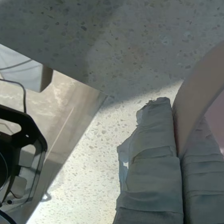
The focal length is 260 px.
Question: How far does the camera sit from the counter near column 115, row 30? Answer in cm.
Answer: 19.7 cm

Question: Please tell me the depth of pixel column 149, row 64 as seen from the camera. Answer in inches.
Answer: 8.3 in

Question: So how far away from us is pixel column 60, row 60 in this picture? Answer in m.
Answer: 0.214 m

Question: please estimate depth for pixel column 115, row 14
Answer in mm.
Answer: 190 mm

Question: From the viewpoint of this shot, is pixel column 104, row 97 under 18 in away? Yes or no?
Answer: Yes

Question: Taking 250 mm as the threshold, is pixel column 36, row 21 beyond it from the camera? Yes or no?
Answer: No

